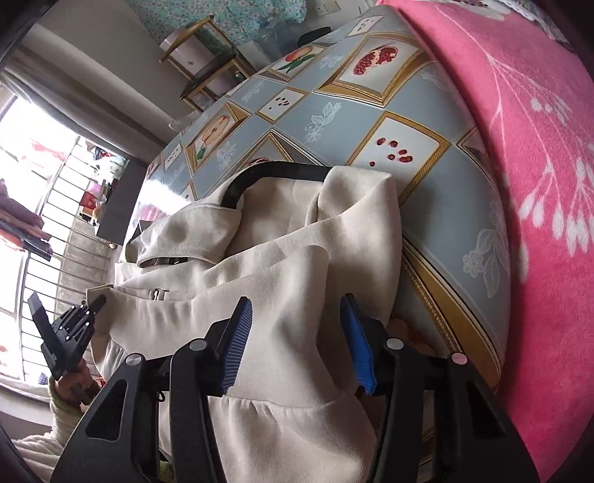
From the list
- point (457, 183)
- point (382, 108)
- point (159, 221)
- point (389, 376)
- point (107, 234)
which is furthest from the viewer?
point (107, 234)

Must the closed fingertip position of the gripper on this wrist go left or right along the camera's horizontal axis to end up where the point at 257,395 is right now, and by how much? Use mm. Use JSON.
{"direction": "left", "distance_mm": 24}

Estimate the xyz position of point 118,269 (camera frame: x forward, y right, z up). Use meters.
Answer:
(0.353, -0.346, -0.045)

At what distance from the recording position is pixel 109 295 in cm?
29.3

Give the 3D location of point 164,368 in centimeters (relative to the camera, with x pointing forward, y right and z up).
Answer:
(6.8, -5.0, -4.7)

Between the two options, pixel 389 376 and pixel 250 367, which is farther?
pixel 250 367

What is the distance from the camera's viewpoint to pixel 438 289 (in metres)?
0.10

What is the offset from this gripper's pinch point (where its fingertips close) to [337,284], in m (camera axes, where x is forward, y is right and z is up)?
(-0.003, 0.023, 0.015)

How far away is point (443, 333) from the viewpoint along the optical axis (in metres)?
0.09

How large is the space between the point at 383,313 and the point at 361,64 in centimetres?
26.6

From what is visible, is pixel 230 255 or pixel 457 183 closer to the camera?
pixel 457 183

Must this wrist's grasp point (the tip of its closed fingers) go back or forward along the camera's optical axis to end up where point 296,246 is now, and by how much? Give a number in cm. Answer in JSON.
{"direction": "forward", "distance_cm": 2.4}

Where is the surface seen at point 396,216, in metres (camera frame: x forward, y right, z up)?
(0.114, 0.055, 0.016)

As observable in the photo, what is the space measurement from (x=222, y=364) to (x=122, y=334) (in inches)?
12.40

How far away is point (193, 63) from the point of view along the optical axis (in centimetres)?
111.8

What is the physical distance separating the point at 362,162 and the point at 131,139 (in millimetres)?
1728

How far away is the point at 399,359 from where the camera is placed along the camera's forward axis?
2.64 inches

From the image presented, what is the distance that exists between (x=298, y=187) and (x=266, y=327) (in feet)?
0.36

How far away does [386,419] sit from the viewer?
4.6 cm

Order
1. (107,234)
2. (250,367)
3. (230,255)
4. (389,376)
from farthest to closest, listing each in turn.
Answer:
(107,234), (230,255), (250,367), (389,376)

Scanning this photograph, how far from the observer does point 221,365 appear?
72 millimetres

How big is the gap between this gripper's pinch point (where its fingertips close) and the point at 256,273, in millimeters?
37

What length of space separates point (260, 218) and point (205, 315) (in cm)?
9.7

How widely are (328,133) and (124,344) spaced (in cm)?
38.5

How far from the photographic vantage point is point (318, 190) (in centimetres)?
16.2

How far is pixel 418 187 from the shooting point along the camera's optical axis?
0.12 metres

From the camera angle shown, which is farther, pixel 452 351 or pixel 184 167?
pixel 184 167
